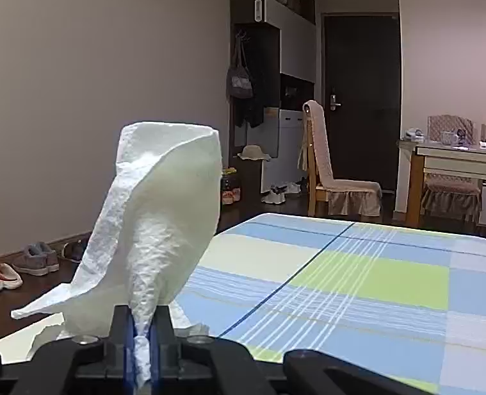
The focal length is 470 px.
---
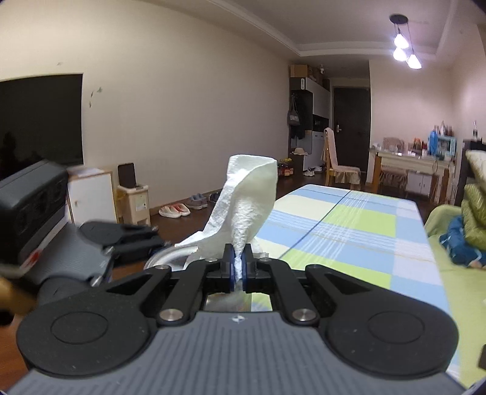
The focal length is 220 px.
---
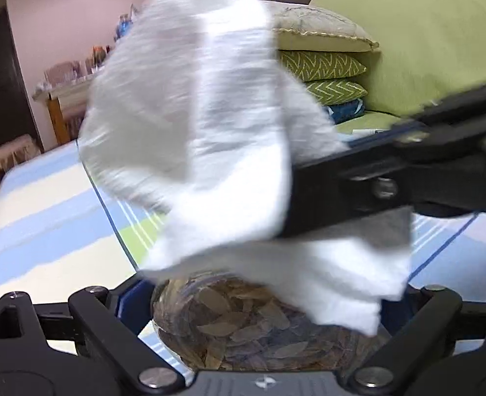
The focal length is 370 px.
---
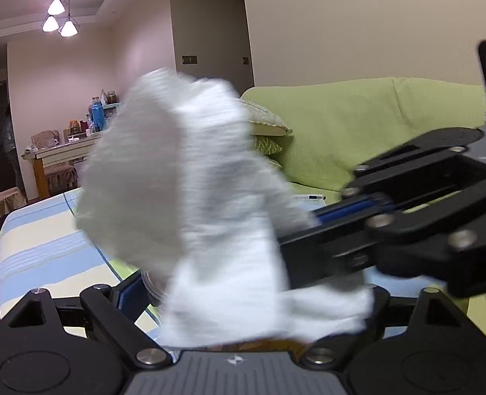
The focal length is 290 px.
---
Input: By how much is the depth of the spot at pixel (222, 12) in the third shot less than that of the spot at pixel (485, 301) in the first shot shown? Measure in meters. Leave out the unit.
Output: 0.37
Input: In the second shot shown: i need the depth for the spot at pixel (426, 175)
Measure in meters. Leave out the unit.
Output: 2.63
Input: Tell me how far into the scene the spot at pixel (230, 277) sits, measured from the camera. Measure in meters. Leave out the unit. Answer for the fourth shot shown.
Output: 0.10
